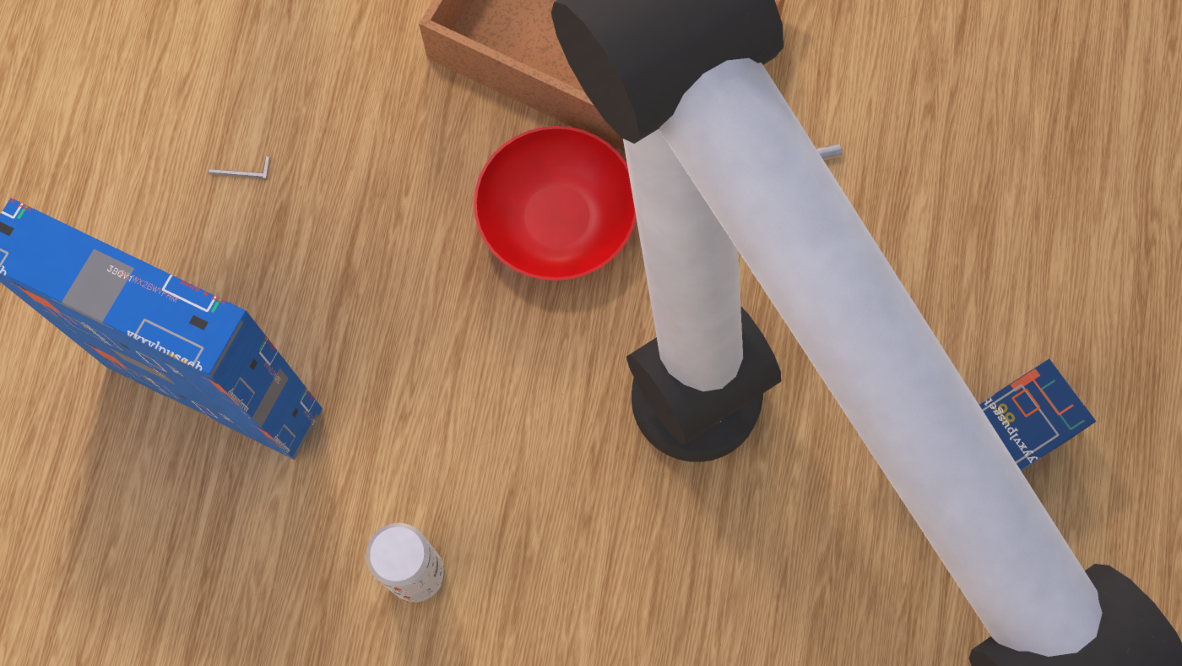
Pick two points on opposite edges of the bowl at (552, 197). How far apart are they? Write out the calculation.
True size ≈ 15.1 cm
Opposite edges: (540, 128), (566, 279)
Apparent size = √((566 − 540)² + (279 − 128)²) = 153 px
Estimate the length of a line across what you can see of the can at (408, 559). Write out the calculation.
True size ≈ 5.0 cm
Opposite edges: (383, 585), (427, 541)
Apparent size = √((427 − 383)² + (585 − 541)²) = 62 px
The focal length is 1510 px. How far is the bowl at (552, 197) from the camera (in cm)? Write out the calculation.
Distance from the camera = focal length × true size ÷ apparent size = 1510 × 15.1 ÷ 153 = 149.0 cm
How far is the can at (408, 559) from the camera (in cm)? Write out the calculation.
Distance from the camera = focal length × true size ÷ apparent size = 1510 × 5.0 ÷ 62 = 121.8 cm
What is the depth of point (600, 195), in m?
1.473
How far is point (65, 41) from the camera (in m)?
1.531
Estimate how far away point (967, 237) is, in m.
1.467
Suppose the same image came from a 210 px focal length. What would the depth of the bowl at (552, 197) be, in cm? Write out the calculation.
Distance from the camera = focal length × true size ÷ apparent size = 210 × 15.1 ÷ 153 = 20.7 cm
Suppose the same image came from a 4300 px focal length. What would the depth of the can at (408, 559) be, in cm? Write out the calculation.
Distance from the camera = focal length × true size ÷ apparent size = 4300 × 5.0 ÷ 62 = 346.8 cm
